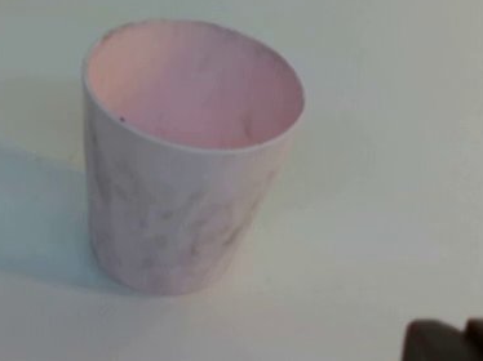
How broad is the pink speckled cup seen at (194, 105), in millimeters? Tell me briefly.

Just about 68 mm.

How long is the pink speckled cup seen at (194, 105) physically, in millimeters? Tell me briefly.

106 mm, roughly.

